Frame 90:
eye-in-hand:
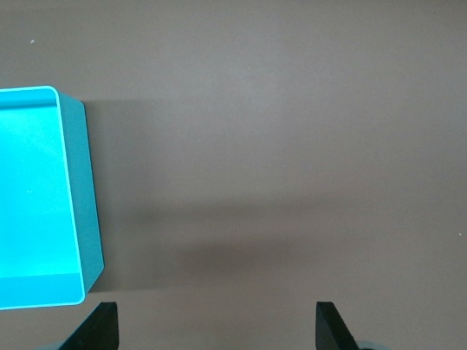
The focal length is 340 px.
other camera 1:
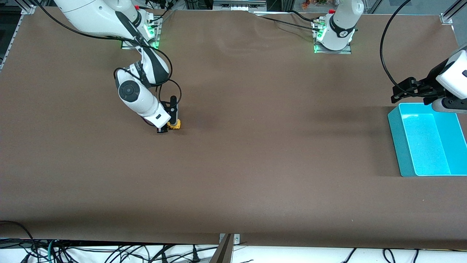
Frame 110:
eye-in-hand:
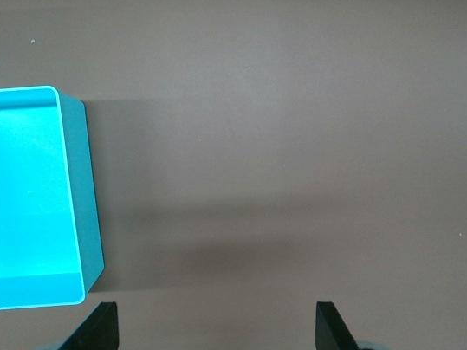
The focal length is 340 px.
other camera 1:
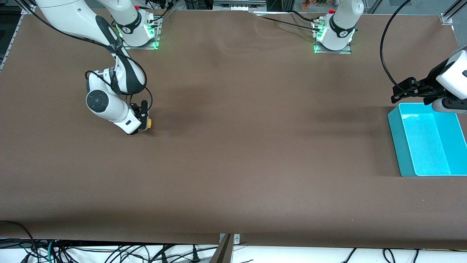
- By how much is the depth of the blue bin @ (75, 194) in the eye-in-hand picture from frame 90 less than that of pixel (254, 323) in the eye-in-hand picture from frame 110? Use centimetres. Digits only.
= 11.1
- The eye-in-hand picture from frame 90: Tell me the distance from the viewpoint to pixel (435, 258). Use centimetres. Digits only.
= 58.4
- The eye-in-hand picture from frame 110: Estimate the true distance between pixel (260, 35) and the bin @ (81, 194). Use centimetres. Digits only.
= 37.2
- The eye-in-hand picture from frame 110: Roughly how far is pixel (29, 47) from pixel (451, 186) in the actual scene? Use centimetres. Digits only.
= 73.1
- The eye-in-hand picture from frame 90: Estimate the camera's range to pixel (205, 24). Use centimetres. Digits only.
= 53.0
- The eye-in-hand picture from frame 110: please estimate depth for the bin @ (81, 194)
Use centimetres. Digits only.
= 51.5
